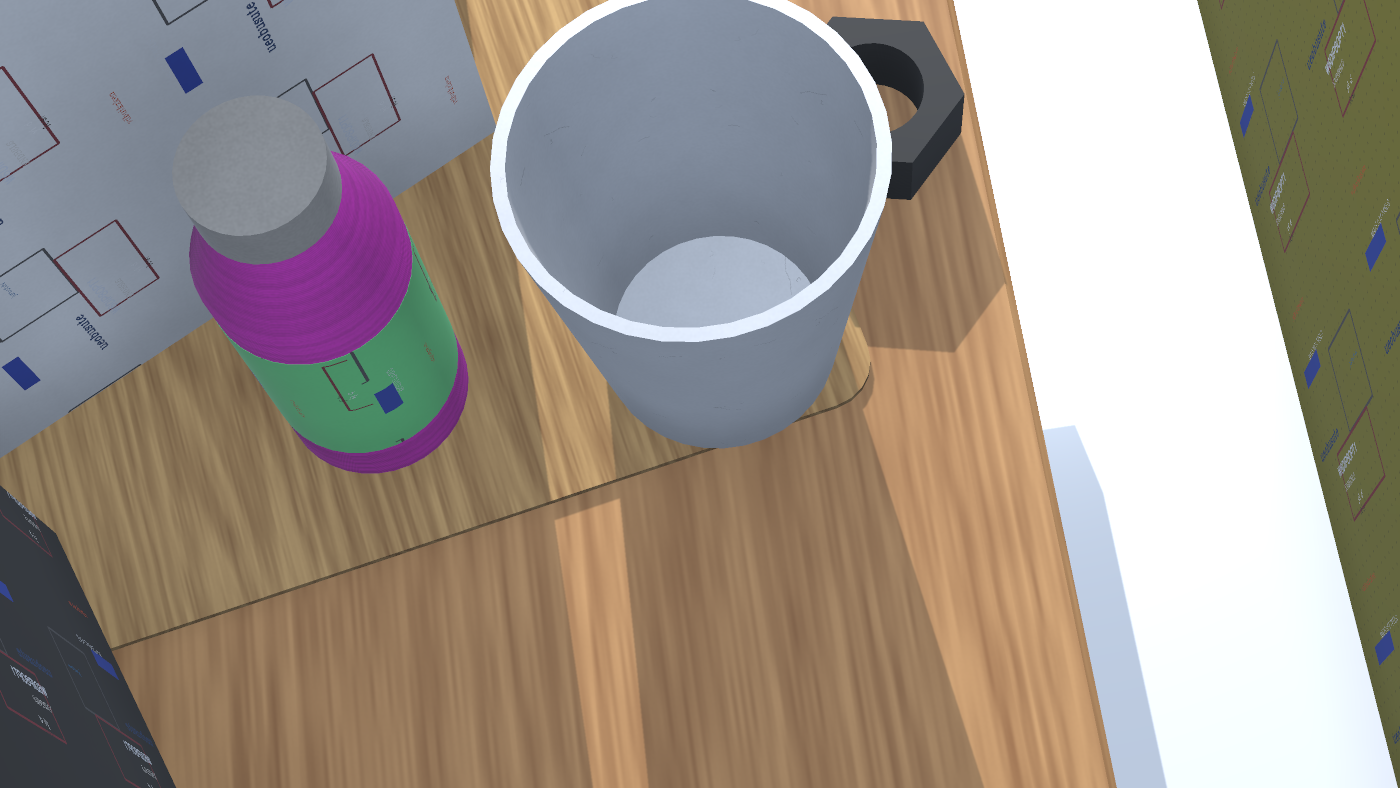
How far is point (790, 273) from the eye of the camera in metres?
0.52

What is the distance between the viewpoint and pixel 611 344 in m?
0.44

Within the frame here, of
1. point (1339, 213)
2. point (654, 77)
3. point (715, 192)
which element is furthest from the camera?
point (1339, 213)

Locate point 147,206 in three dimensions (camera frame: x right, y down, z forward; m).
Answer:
(-0.122, -0.041, 0.480)

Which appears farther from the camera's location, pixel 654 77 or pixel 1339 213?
pixel 1339 213

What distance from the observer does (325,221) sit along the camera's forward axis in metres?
0.42

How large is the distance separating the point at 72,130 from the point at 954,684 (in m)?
0.23

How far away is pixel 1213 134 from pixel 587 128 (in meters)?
0.89

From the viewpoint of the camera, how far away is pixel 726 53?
465 millimetres

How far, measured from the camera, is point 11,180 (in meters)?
0.44

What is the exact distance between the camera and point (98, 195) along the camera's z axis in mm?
465

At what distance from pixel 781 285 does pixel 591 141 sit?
0.07m

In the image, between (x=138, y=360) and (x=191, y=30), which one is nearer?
(x=191, y=30)

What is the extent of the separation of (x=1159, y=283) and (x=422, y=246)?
79.9 centimetres

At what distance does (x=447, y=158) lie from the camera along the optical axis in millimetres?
543

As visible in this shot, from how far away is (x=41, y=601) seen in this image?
46.0cm

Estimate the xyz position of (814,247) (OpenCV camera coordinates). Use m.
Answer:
(0.027, -0.034, 0.508)
